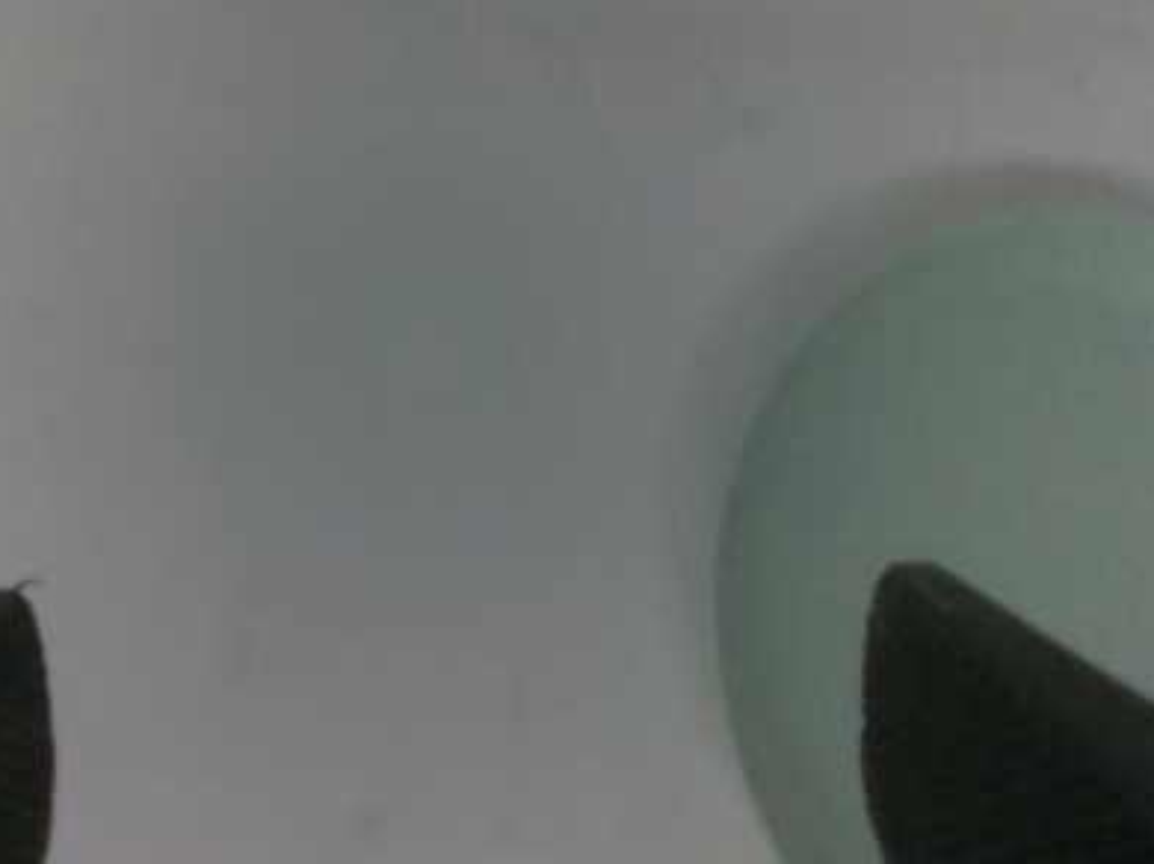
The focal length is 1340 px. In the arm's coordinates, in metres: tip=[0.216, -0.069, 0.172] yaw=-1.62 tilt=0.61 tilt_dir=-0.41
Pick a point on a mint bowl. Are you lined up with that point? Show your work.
Mint bowl: at (1063, 510)
Spot straight below the gripper: (268, 625)
Error right in the image ≈ 0.182 m
Error up in the image ≈ 0.017 m
Image right, in the arm's axes = (cos(yaw), sin(yaw)) = (cos(-1.62), sin(-1.62)) = (-0.049, -0.999)
Image up, in the arm's axes = (-sin(yaw), cos(yaw)) = (0.999, -0.049)
Move = error right × image right + error up × image up = 0.182 × (-0.049, -0.999) + 0.017 × (0.999, -0.049) = (0.008, -0.183) m
Goal = tip + move = (0.216, -0.069) + (0.008, -0.183) = (0.224, -0.252) m
Length of the move = √(0.008² + (-0.183)²) = 0.183 m
Lined up (within 0.02 m)? 0.183 ≥ 0.02, so no
